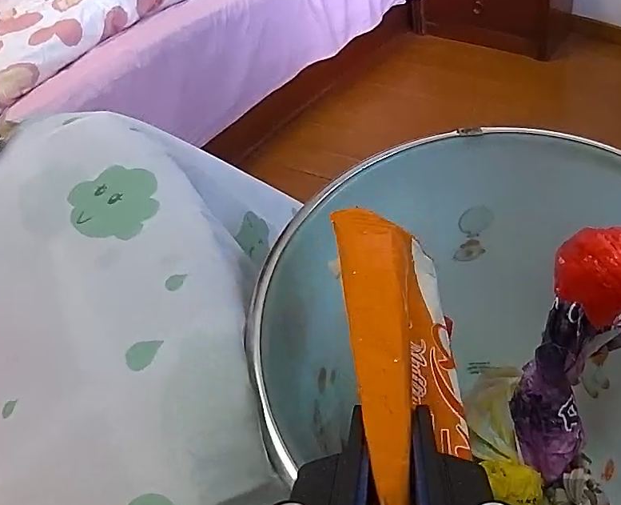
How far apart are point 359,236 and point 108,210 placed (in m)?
0.131

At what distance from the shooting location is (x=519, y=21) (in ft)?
4.911

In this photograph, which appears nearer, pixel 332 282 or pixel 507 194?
pixel 332 282

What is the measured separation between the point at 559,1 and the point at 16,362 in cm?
187.0

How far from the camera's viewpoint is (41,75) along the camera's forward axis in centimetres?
85.6

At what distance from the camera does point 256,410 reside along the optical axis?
0.463 ft

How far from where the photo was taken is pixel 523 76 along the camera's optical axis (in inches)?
57.93

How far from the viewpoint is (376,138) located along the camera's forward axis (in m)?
1.315

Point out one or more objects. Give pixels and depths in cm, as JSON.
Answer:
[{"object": "yellow scrap", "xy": [512, 480], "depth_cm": 25.1}, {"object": "pale tablecloth", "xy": [69, 334], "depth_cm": 16.8}, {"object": "long orange wrapper", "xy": [384, 334], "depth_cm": 11.7}, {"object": "purple wrapper", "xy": [552, 406], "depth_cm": 26.3}]

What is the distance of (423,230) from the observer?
26.2cm

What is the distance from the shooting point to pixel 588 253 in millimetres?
157

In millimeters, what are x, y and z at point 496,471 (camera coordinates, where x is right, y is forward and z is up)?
(109, 259, -131)

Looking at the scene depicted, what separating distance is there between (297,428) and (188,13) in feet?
3.654

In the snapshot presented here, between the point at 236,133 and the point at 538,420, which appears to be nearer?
the point at 538,420

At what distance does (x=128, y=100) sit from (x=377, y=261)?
97.1 centimetres

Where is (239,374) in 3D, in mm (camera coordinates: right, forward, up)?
(-22, 147, -37)

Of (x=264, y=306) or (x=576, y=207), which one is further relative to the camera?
(x=576, y=207)

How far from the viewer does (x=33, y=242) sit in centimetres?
21.6
